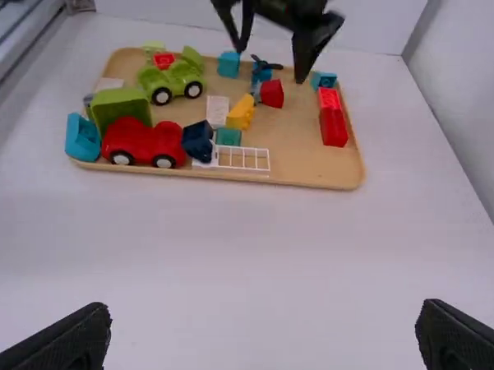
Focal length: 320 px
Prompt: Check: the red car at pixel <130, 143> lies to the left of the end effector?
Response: yes

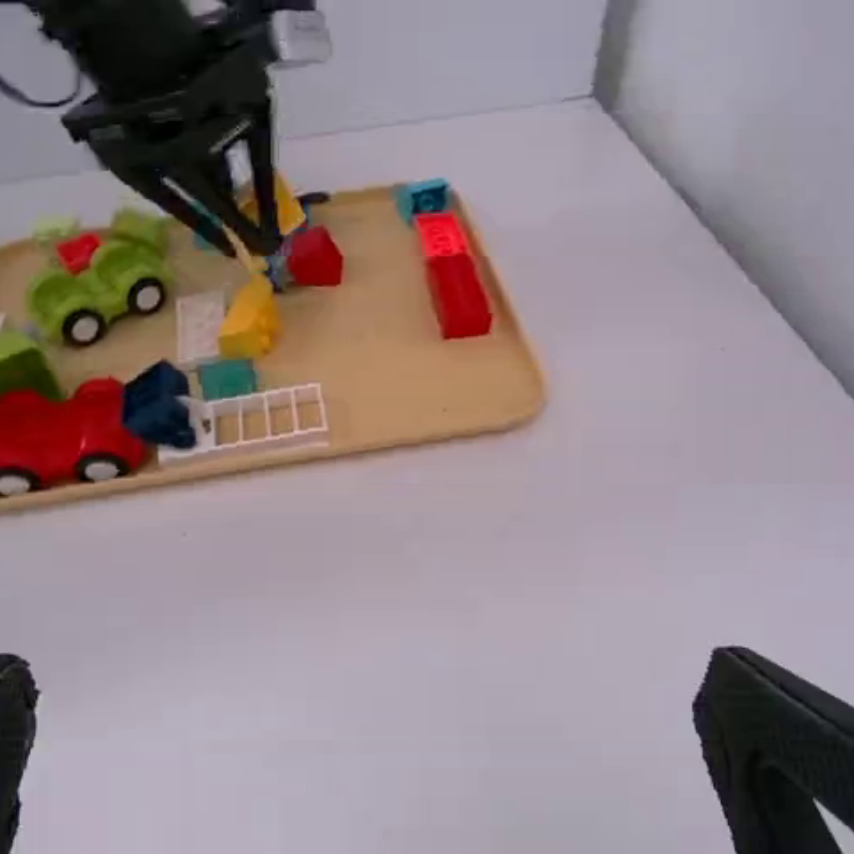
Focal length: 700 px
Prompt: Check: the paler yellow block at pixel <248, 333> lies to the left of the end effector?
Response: yes

